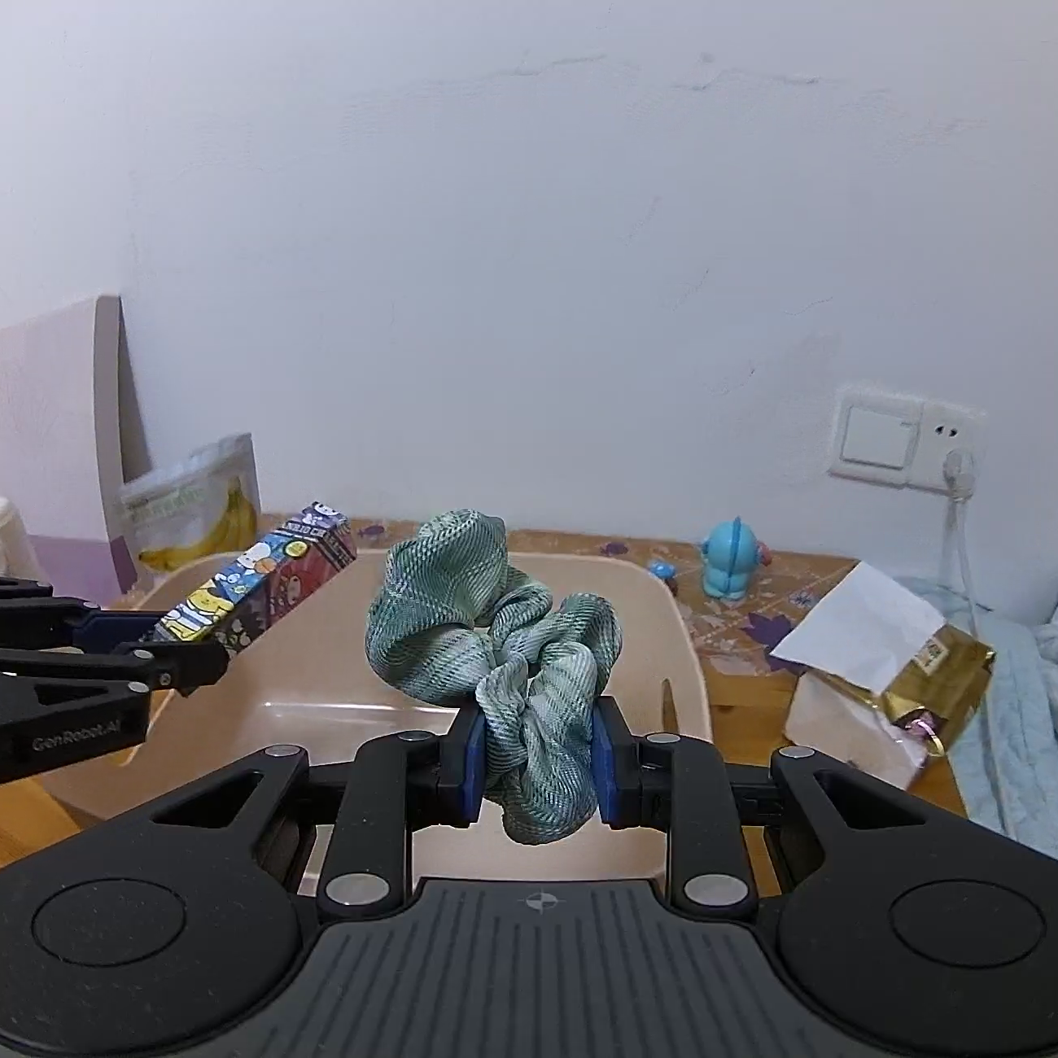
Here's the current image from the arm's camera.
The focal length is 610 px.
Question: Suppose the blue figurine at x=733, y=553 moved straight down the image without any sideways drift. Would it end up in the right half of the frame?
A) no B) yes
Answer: B

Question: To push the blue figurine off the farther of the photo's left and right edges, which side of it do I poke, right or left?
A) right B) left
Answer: A

